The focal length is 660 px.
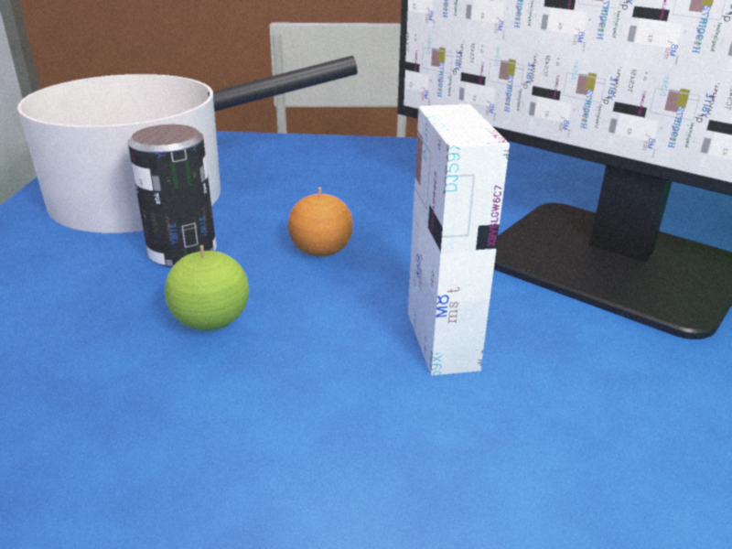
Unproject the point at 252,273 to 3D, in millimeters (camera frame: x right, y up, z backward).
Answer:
(-108, 1, -625)

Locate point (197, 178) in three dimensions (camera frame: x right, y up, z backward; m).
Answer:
(-0.153, 0.086, -0.598)

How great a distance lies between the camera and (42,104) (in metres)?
0.741

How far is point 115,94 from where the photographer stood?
805 mm

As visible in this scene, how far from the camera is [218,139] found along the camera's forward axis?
0.945 meters

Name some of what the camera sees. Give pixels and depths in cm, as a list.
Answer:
- pot (100,155): 64.7 cm
- box (455,234): 43.8 cm
- can (172,191): 58.9 cm

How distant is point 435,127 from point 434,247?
82 millimetres

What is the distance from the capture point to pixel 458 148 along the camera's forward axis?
407mm

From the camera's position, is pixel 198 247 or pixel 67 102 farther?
pixel 67 102

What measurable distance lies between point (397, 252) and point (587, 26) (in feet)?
0.874

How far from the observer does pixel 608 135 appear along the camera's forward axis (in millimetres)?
594

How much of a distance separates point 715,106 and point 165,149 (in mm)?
456

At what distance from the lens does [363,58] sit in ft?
6.552

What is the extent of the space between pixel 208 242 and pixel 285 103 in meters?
1.511

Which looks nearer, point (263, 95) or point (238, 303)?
point (238, 303)

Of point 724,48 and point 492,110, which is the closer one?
point 724,48

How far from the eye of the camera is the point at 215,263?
52.0 centimetres

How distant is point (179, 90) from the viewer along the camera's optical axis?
799 mm
